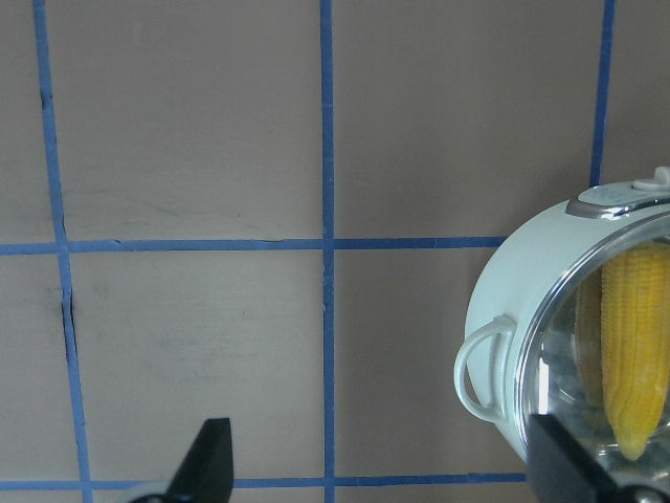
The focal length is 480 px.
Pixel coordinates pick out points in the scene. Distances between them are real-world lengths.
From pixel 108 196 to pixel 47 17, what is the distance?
0.154 m

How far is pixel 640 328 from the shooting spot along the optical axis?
0.359 m

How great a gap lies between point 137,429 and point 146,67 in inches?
13.08

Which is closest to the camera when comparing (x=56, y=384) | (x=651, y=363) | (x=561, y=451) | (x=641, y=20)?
(x=561, y=451)

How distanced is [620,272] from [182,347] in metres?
0.375

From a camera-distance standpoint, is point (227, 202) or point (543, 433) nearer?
point (543, 433)

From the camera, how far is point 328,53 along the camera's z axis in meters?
0.410

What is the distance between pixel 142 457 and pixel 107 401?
0.065m

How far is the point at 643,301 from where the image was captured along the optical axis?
0.355 m

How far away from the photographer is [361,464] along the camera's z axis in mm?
475

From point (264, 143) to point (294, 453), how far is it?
0.971 ft

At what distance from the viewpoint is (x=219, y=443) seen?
0.432 feet

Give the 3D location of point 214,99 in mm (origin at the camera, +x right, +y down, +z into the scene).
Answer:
(-107, -130, 415)

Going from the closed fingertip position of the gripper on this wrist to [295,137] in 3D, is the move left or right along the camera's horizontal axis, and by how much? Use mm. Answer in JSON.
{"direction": "left", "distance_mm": 50}

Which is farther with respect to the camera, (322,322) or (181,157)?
(322,322)

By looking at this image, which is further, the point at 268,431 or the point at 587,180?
the point at 268,431

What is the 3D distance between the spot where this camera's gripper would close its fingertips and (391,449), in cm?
34.2

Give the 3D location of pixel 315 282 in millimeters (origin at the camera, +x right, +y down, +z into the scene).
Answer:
(-22, 29, 444)

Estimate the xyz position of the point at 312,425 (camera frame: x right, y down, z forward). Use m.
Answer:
(-0.026, 0.169, 0.467)

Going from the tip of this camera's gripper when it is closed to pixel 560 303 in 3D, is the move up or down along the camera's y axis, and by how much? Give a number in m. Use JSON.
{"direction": "up", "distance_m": 0.025}

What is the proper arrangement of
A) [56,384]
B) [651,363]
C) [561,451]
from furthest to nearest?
[56,384] → [651,363] → [561,451]

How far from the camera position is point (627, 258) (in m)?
0.357

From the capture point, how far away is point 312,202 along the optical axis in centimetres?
43.1

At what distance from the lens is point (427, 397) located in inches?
18.28

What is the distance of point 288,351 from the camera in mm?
454

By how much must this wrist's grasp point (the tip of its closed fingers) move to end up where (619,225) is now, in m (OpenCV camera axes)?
(0.171, -0.075, 0.156)

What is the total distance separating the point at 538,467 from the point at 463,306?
319mm
